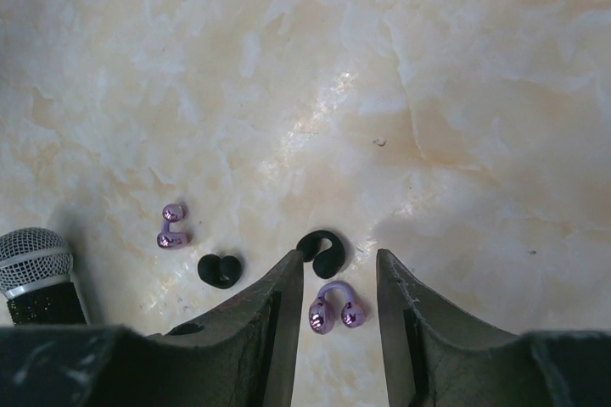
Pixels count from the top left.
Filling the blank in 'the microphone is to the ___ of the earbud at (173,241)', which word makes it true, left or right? left
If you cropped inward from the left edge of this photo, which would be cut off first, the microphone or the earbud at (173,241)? the microphone
